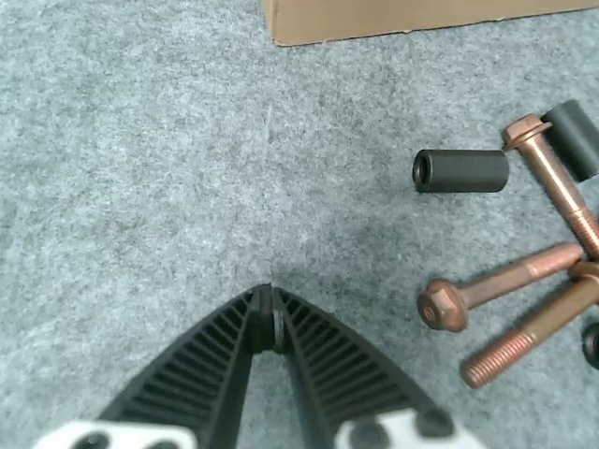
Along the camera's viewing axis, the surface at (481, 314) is 6.6 in out.
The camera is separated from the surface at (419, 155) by 7.0 in.
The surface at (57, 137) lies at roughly 6.7 in from the camera.
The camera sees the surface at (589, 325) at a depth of 6.8 in.
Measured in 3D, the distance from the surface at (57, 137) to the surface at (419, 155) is 5.8 in.
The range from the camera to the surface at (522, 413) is 6.2 in.
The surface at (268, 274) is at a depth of 6.4 in.
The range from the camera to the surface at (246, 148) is 7.1 in.
